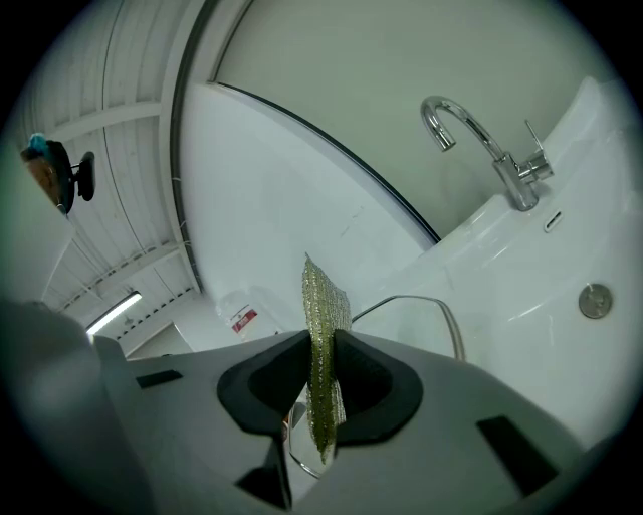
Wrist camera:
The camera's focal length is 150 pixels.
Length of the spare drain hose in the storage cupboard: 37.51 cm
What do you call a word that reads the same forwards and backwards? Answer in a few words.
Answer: A palindrome
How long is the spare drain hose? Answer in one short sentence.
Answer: The spare drain hose is 37.51 cm long.
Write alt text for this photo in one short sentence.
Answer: A gripper holds a thin, sparkly yellow-green pad beside a white basin with a chrome faucet.
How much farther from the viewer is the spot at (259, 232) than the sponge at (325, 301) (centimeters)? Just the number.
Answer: 58
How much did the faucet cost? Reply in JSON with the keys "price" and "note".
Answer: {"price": null, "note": "The photo can't show what the faucet cost."}
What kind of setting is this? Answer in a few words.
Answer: A washing area with a sink
